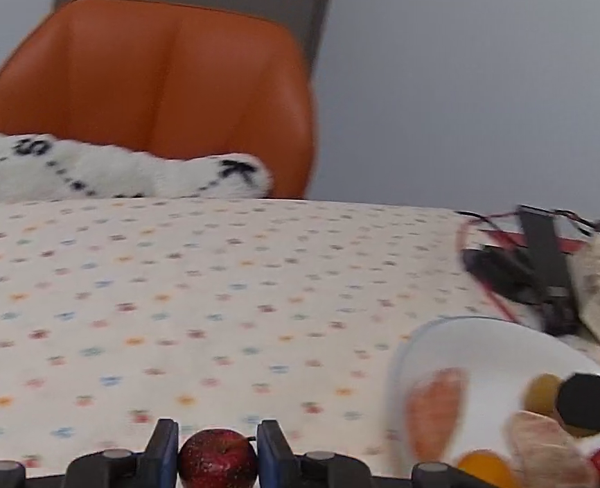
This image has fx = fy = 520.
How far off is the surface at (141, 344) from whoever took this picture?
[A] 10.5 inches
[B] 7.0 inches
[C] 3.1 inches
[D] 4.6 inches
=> [A]
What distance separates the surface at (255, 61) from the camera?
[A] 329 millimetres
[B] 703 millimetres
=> [B]
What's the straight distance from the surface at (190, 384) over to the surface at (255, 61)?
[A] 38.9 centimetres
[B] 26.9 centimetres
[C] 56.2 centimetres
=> [C]
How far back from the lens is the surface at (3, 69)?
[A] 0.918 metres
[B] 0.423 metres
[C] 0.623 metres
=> [C]
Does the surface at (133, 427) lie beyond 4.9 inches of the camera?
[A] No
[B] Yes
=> [B]
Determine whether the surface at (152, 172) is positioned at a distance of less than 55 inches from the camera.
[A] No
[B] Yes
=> [B]
